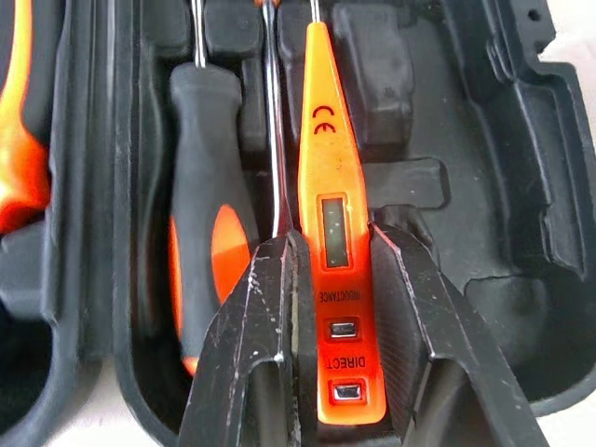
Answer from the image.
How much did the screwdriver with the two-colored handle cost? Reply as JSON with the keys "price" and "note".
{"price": null, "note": "The price can't be told from the photo."}

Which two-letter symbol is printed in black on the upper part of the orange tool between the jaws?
The CE mark

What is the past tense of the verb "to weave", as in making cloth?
Wove

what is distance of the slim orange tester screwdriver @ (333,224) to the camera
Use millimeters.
~95 mm.

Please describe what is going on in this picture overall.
A black molded plastic tool case lies open on a pale surface, with several hand tools inside. The dark, scratched jaws of a gripper are on either side of a slim orange tester with a small window and two metal buttons. A screwdriver with a black and orange handle lies to its left.

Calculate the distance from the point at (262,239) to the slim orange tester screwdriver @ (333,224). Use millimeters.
~25 mm.

